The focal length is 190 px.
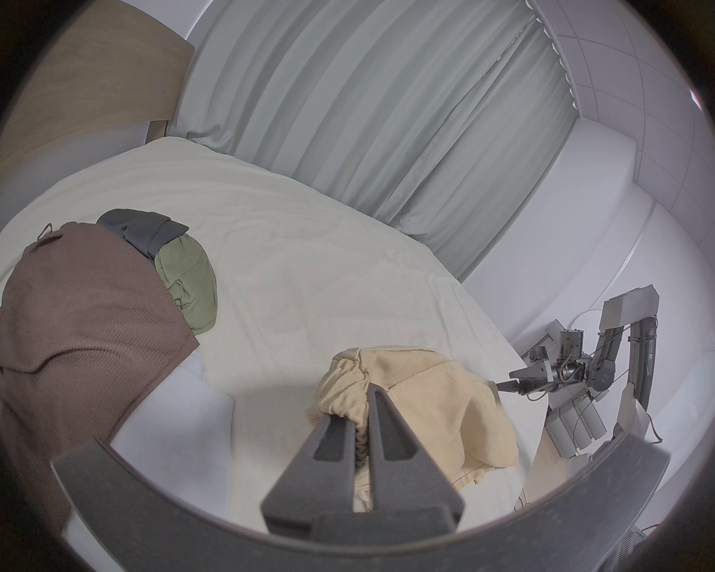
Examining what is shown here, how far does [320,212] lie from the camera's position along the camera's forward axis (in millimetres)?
752

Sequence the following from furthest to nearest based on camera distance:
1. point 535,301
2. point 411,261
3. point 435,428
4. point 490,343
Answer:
point 535,301 → point 411,261 → point 490,343 → point 435,428

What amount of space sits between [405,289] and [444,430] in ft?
1.661

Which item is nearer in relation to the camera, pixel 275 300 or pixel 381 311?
pixel 275 300

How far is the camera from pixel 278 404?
0.187 metres

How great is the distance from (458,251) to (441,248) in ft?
0.791

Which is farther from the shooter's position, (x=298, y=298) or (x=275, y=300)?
(x=298, y=298)

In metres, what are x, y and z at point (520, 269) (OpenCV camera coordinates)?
(1.681, -0.178, 1.628)

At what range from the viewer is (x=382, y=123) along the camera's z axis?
0.890m

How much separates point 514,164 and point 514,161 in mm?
24

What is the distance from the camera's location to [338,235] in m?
0.655

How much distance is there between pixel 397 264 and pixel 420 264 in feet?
0.950

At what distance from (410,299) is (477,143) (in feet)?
4.528

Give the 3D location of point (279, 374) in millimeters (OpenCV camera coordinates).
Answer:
(-95, 108, 214)

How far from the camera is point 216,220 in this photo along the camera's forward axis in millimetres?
347

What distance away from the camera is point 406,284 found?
648mm

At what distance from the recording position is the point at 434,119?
0.931m

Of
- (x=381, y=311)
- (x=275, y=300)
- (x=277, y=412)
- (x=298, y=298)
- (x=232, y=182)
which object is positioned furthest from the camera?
(x=232, y=182)

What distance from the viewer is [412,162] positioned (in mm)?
1105

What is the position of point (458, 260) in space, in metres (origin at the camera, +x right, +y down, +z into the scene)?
(1.045, -0.267, 1.857)

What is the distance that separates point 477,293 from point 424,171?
1469 mm

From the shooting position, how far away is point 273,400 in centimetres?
18.7

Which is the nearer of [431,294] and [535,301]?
[431,294]
